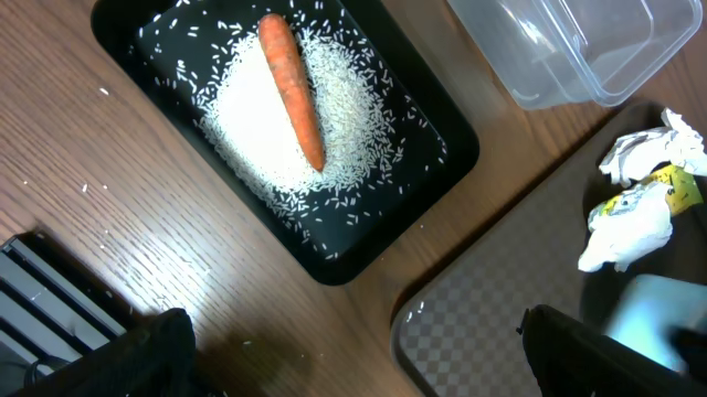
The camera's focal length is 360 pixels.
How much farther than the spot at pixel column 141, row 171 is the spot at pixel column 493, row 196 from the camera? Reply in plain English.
The depth gap between the spot at pixel column 141, row 171 and the farther spot at pixel column 493, row 196 is 7.8 cm.

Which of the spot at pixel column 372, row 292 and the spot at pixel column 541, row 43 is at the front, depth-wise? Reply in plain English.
From the camera's viewpoint, the closer of the spot at pixel column 372, row 292 and the spot at pixel column 541, row 43 is the spot at pixel column 541, row 43.

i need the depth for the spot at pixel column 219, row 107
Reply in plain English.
The depth of the spot at pixel column 219, row 107 is 29.5 cm.

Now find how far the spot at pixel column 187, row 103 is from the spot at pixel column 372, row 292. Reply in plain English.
The Euclidean distance from the spot at pixel column 372, row 292 to the spot at pixel column 187, row 103 measures 23.1 cm.

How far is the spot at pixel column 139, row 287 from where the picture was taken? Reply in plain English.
The z-distance from the camera to the spot at pixel column 139, row 287 is 29.2 cm.

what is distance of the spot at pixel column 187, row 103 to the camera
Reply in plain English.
In camera coordinates, the spot at pixel column 187, row 103 has a depth of 28.9 cm.

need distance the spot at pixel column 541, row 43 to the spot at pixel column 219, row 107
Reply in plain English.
The distance separating the spot at pixel column 541, row 43 and the spot at pixel column 219, row 107 is roughly 26.6 cm.

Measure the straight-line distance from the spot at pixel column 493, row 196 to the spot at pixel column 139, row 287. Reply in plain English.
The Euclidean distance from the spot at pixel column 493, row 196 to the spot at pixel column 139, row 287 measures 33.4 cm.

